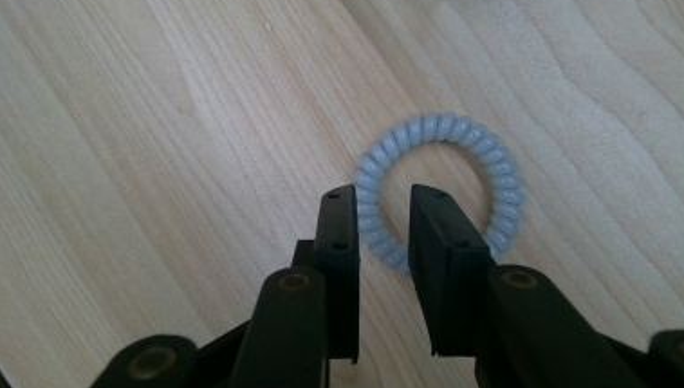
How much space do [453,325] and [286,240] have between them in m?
0.072

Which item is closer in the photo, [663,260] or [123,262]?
[663,260]

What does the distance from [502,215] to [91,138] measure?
0.142 metres

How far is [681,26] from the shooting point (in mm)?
113

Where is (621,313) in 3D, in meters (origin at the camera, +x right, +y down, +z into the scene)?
(0.089, 0.038, 0.122)

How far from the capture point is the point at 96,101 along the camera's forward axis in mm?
137

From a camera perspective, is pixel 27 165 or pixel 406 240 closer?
pixel 406 240

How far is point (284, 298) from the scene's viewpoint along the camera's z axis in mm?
66

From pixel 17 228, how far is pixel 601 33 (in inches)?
8.21

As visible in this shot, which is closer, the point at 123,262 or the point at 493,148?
the point at 493,148

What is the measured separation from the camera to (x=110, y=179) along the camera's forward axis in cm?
13.9

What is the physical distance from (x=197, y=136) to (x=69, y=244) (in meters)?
0.063

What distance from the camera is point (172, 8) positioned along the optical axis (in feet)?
0.430

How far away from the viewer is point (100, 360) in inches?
5.69

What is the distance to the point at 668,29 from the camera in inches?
4.45

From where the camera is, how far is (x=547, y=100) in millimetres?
119

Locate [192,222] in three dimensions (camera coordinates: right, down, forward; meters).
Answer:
(-0.052, 0.010, 0.136)
